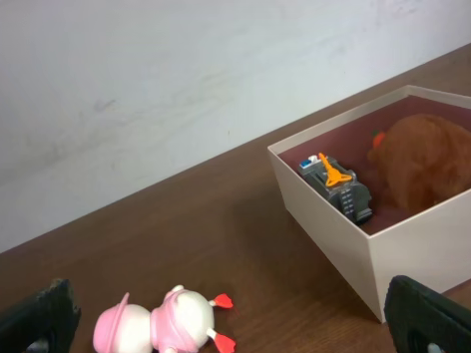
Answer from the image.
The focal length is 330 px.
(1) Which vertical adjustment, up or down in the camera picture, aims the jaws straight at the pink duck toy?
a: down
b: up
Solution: a
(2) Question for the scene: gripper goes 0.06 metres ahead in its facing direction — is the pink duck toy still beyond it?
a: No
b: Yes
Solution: b
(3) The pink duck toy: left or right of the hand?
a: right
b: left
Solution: b
